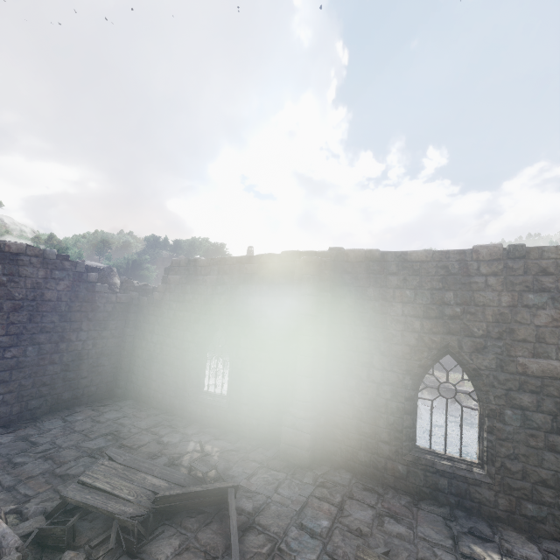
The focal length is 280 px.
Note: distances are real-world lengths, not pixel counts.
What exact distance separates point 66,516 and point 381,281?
32.5 feet

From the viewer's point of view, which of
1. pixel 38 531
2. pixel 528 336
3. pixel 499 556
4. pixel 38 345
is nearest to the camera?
pixel 38 531

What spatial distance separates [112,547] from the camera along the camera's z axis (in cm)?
528

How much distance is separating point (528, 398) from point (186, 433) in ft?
35.0

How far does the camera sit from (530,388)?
22.6ft

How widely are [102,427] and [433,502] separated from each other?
11.2 meters

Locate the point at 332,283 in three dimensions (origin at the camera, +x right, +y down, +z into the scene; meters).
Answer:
(1.80, 0.13, 9.50)

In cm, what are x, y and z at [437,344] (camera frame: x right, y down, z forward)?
(446, 182, 791)

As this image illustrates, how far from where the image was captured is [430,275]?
26.9 feet

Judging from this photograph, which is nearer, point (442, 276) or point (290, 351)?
point (442, 276)

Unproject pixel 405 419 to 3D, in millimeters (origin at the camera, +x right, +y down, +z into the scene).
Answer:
(3602, 4003, 8031)

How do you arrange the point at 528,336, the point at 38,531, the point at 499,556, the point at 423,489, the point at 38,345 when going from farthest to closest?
the point at 38,345 > the point at 423,489 > the point at 528,336 > the point at 499,556 > the point at 38,531

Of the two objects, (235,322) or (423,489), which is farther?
(235,322)

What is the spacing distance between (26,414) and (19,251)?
612cm

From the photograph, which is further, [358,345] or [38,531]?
[358,345]

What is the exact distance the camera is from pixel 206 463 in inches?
297

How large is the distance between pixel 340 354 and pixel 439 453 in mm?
3683

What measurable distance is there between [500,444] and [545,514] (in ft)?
5.12

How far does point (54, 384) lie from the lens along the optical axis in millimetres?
11359

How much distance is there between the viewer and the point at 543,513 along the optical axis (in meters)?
6.54

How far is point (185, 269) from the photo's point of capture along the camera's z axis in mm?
12703

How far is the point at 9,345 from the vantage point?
33.1 ft

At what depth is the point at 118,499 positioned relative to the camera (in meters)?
6.24
